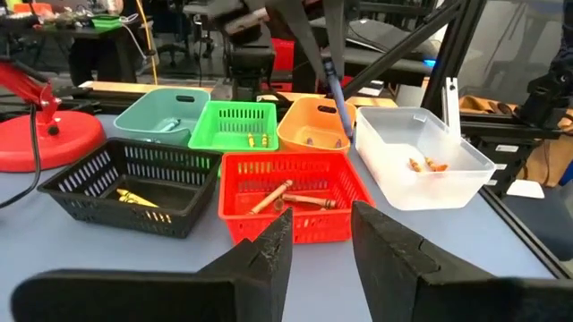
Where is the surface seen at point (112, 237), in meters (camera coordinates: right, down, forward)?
(-0.185, 0.077, 0.300)

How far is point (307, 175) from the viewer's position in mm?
375

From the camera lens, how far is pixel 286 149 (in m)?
0.389

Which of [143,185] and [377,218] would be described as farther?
[143,185]

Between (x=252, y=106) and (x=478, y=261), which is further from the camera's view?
(x=252, y=106)

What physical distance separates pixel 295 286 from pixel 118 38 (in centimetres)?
205.0

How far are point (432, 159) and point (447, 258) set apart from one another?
44.1 cm

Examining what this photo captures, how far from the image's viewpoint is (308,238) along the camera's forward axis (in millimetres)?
300

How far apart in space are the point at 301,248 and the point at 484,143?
481mm

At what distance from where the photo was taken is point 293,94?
0.698 metres

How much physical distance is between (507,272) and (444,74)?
0.344 m

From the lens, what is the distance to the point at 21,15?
1519 mm

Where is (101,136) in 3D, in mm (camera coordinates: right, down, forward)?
(-291, -43, 447)

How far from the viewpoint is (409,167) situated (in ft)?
1.484

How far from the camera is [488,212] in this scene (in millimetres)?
379

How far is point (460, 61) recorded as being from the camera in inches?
19.37

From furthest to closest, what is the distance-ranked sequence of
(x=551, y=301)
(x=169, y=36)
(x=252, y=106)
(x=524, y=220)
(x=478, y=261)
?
(x=169, y=36)
(x=524, y=220)
(x=252, y=106)
(x=478, y=261)
(x=551, y=301)

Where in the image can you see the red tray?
[298, 228]
